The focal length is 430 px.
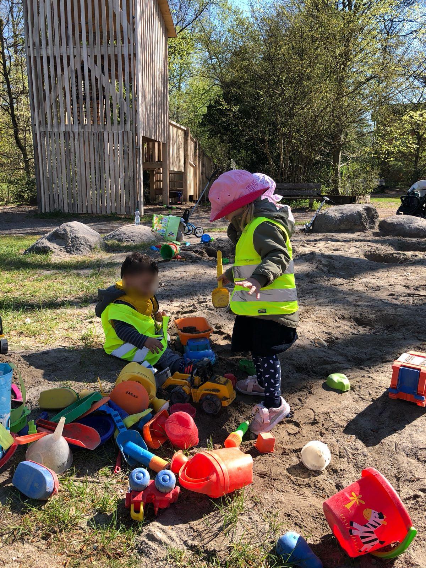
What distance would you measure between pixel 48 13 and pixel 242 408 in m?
13.4

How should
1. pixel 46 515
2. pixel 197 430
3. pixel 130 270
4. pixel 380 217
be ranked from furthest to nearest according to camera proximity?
pixel 380 217 → pixel 130 270 → pixel 197 430 → pixel 46 515

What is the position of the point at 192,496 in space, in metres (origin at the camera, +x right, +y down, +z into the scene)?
(-0.10, 1.02, 2.05)

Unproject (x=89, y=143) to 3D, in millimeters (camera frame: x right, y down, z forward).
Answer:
(-3587, -4094, 12508)

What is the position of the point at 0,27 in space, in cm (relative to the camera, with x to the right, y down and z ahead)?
(-810, -981, 1638)

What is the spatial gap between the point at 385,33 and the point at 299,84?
5.57 metres

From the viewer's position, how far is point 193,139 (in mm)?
18984

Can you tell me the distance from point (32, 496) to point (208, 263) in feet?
16.4

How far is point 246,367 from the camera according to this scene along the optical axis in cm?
331

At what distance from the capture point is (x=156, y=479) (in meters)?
1.97

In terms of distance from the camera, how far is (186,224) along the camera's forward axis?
30.5ft

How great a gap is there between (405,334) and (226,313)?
1.75 m

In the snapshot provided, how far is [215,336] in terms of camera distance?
4012 millimetres

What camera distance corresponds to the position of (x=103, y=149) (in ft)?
41.0

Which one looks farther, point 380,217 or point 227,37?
point 227,37

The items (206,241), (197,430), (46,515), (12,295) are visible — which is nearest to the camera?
(46,515)

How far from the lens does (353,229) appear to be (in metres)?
9.94

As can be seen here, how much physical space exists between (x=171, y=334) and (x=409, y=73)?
17.8 metres

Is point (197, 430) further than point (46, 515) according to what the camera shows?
Yes

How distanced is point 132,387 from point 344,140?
16402 millimetres

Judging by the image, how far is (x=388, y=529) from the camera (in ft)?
5.40

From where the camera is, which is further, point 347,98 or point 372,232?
point 347,98

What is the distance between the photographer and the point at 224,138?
19.0 meters
